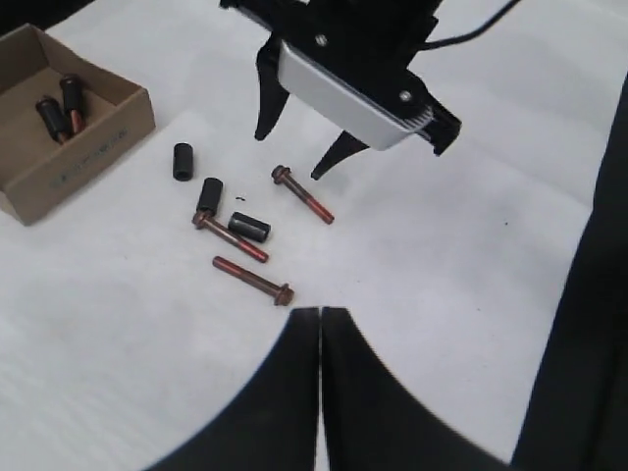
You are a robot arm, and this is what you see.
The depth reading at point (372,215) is 452 mm.
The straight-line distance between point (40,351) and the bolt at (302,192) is 239 mm.
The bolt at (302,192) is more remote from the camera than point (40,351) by 100 mm.
